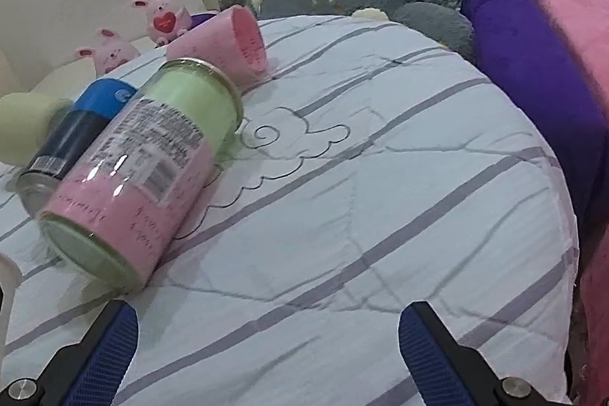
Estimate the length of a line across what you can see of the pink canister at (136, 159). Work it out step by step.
Real span: about 6.2 cm
Opposite edges: (99, 135), (195, 199)
Span in the image = sqrt((195 - 99)^2 + (199 - 135)^2) = 115 px
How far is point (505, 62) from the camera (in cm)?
49.4
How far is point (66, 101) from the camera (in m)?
0.319
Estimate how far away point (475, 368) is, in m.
0.078
